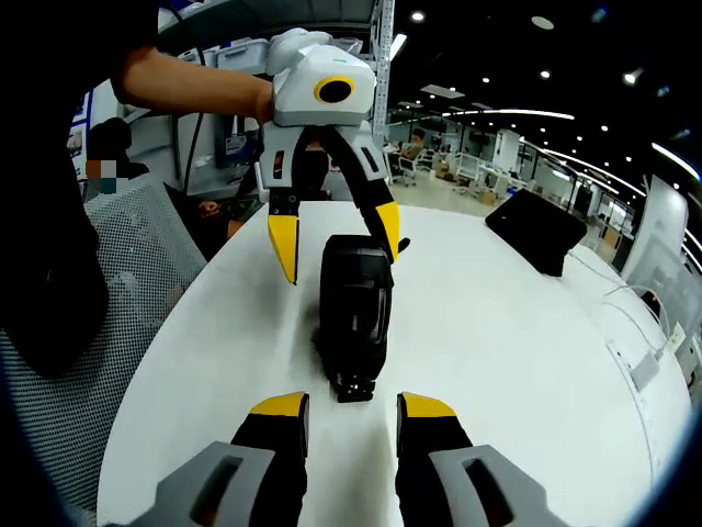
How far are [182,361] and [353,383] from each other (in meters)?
0.149

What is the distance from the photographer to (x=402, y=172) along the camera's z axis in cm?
405.0

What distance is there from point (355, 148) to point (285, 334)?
16.9 centimetres

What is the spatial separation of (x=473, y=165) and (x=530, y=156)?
1.827m

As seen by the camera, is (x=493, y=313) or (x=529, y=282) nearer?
(x=493, y=313)

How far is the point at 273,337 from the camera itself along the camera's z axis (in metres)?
0.190

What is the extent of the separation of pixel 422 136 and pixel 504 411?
5.830m

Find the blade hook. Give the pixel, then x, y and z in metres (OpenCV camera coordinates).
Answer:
[353, 387], at (0.000, 0.071, 0.142)

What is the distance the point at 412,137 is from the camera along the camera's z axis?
4553 millimetres

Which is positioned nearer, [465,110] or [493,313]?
[493,313]

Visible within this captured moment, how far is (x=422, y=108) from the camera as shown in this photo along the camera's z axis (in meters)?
4.404

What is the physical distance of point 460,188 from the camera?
396.1cm

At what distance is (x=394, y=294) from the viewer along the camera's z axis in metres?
0.250

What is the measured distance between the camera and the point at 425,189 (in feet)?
12.021

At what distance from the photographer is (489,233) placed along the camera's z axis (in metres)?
0.449

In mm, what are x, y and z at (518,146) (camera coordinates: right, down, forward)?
(3790, -3071, 3703)

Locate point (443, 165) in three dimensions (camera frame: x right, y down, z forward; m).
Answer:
(1.969, -2.512, 4.397)

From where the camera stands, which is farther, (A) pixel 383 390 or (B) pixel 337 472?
(A) pixel 383 390
